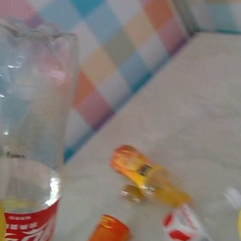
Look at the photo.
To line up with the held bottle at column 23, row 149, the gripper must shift left.
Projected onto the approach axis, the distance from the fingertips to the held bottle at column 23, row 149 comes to 9 centimeters.
